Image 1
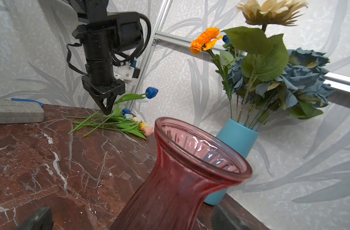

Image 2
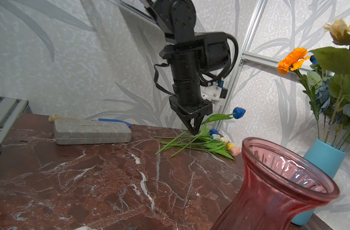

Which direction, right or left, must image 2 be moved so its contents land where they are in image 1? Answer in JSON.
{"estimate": "left"}
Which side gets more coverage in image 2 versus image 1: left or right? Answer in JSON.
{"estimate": "left"}
